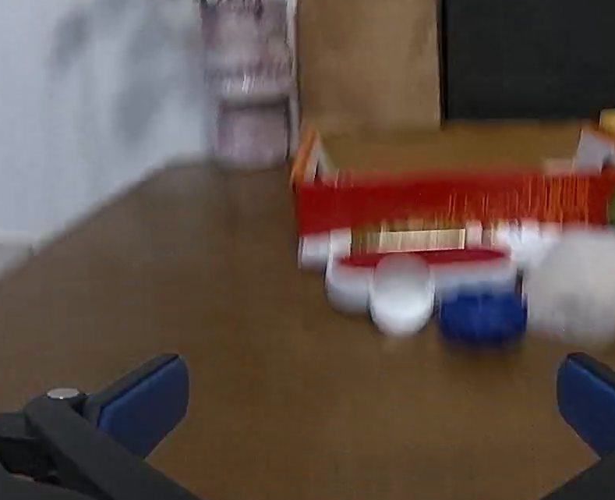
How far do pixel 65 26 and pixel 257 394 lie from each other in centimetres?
85.1

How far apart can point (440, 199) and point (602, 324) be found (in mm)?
175

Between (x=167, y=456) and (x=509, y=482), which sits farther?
(x=167, y=456)

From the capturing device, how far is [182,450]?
0.27 meters

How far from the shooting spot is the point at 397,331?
0.36 metres

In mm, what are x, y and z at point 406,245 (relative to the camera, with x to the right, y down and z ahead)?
(72, -3, 421)

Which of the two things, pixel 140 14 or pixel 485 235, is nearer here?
pixel 485 235

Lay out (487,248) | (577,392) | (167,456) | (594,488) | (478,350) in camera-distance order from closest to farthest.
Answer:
(594,488), (577,392), (167,456), (478,350), (487,248)

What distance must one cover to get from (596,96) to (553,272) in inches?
19.10

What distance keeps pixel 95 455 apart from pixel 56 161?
3.391 feet

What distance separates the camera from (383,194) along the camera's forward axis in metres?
0.45

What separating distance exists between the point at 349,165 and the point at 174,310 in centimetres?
33.2

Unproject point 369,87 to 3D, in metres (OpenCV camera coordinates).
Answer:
(0.084, -0.226, 0.790)

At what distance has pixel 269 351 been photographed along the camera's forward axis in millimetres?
353

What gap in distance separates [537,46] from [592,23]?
85 millimetres

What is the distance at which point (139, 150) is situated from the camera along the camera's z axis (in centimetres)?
96.4

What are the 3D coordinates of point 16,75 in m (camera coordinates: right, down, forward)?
(-0.548, -0.310, 0.952)

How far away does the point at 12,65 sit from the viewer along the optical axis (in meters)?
0.95

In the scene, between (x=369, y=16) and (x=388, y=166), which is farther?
(x=369, y=16)

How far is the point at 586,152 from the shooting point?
616mm

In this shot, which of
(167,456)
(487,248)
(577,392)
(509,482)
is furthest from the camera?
(487,248)

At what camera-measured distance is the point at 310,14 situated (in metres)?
0.80

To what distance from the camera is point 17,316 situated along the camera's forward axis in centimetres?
41.5
